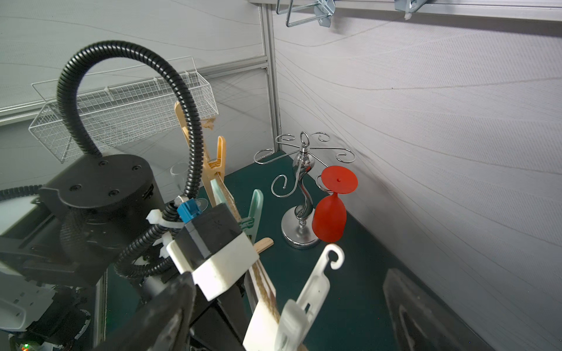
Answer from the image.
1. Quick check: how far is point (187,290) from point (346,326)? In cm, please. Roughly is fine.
Approx. 53cm.
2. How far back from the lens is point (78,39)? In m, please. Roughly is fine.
Approx. 0.46m.
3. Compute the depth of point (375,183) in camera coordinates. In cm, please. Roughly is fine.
Approx. 56cm.
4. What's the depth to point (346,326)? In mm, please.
Approx. 485mm.
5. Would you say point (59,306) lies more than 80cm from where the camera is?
No.
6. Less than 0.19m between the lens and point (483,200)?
No.
